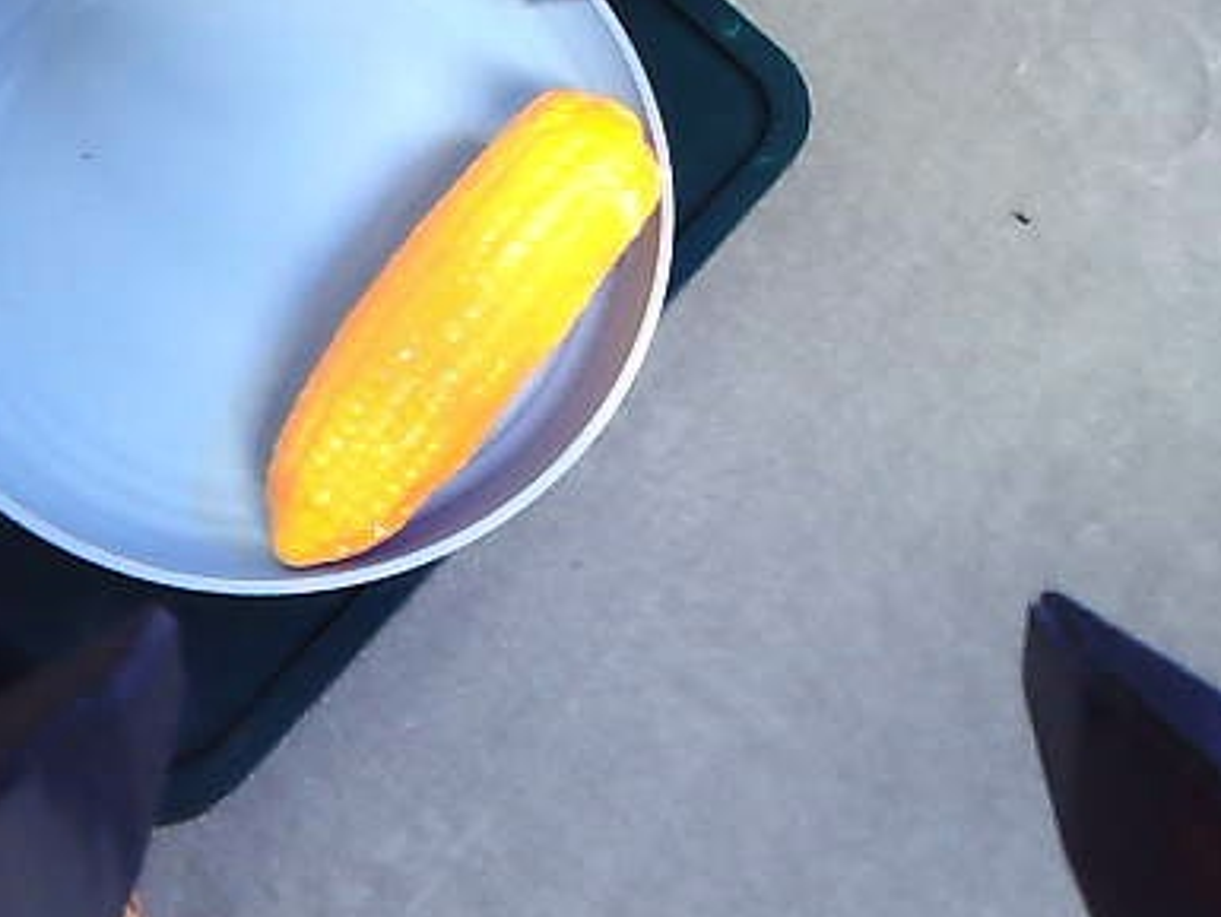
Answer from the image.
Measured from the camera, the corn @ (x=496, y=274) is 35.3cm away.
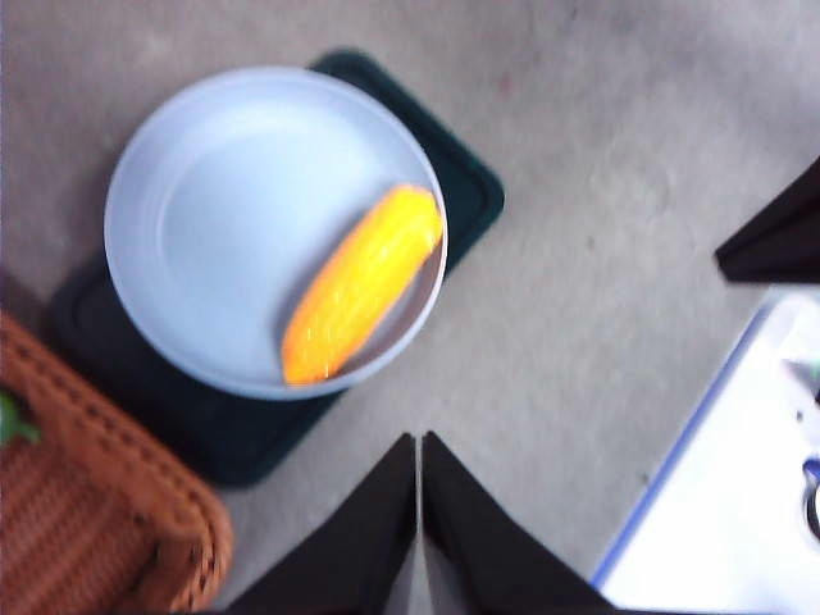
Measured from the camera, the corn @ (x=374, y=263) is 34.7cm away.
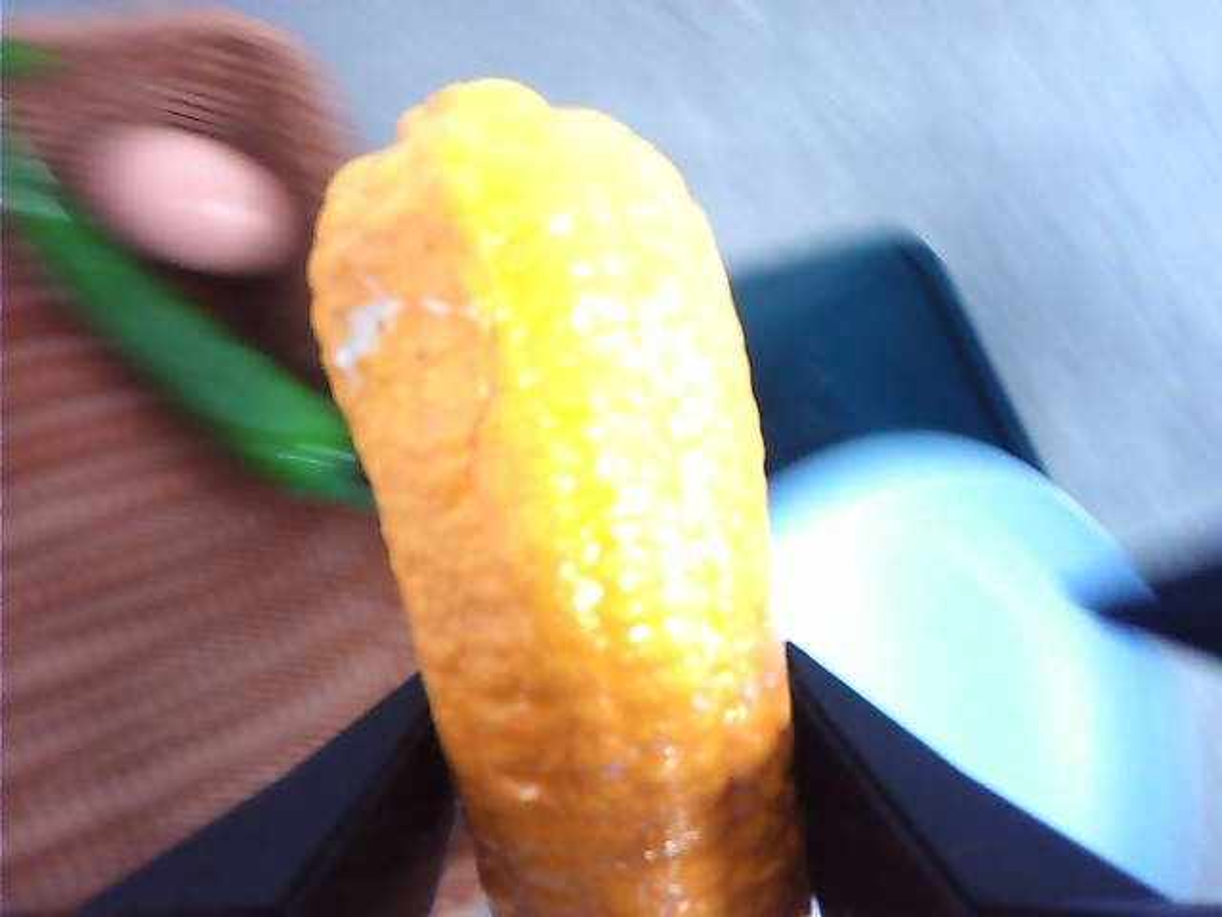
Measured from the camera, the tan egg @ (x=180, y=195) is 28.3cm away.
